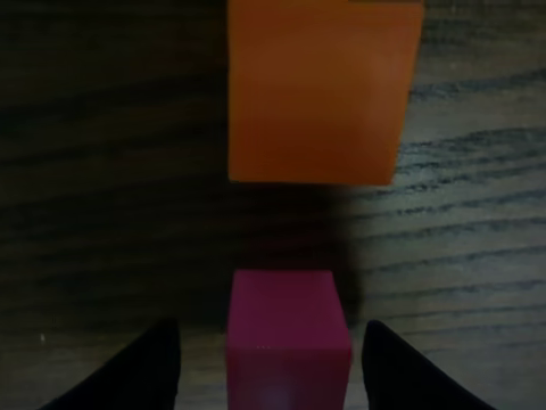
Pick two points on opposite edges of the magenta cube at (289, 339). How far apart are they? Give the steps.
Actual size: about 2.5 cm
Edges: (226, 339), (349, 339)
Apparent size = 349 - 226 = 123 px
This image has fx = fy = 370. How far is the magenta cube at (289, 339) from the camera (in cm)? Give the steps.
Depth = focal length * actual size / apparent size = 370 * 2.5 / 123 = 7.5 cm
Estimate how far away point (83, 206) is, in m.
0.089
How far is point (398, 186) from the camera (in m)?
0.088
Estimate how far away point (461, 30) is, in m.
0.073
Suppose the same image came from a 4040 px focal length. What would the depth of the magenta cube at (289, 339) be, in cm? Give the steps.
Depth = focal length * actual size / apparent size = 4040 * 2.5 / 123 = 82.1 cm
